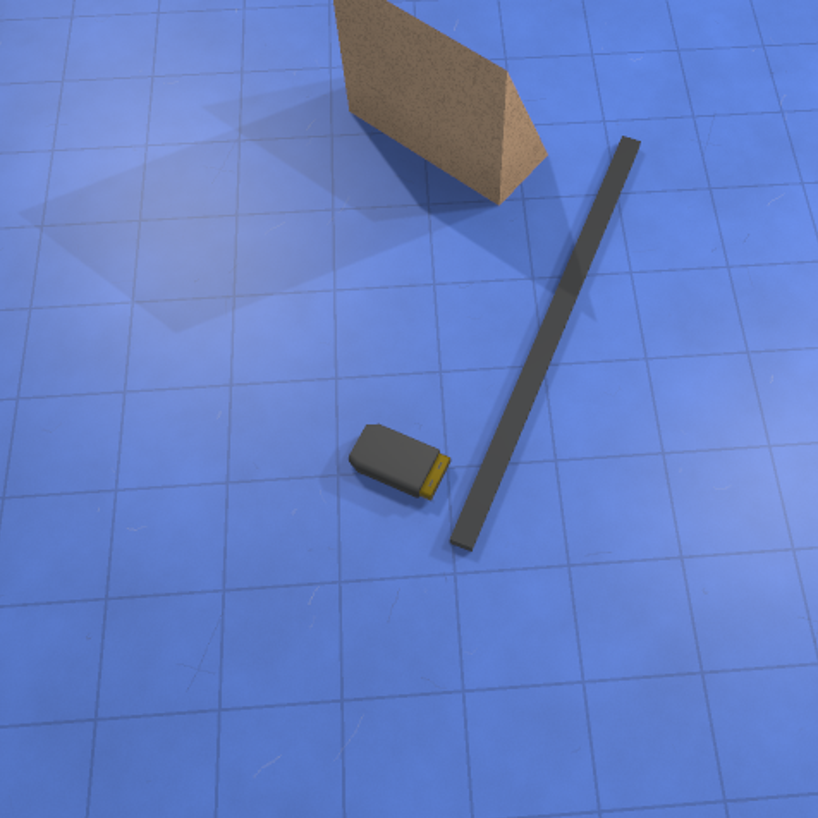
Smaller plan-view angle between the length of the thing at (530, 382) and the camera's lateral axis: 67 degrees
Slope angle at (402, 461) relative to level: 0 degrees
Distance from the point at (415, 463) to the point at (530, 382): 7.9 centimeters
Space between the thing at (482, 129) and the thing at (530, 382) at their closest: 3.9 centimeters
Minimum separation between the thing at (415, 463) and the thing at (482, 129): 16.4 centimeters
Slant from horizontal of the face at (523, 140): 90 degrees
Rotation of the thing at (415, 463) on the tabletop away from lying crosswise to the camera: 26 degrees
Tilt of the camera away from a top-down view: 26 degrees
